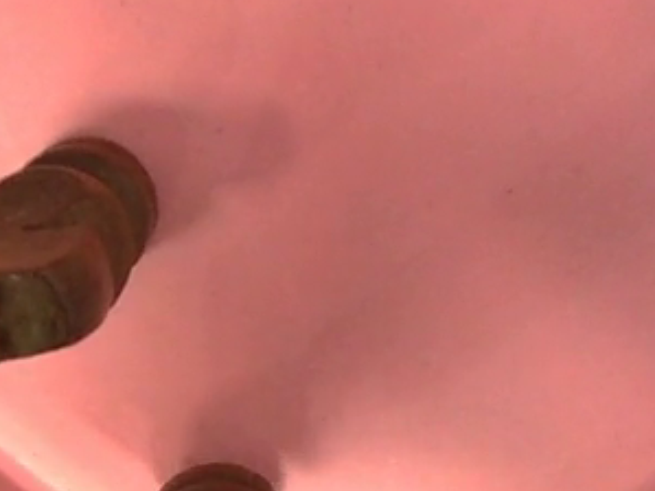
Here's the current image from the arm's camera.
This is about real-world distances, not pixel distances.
Between the point at 533,430 and the point at 524,9, the distance is 5.0 cm.
A string stretched from the point at 515,465 to the point at 29,255 would measure 6.9 cm.
The depth of the point at 279,307 is 10.3 cm.
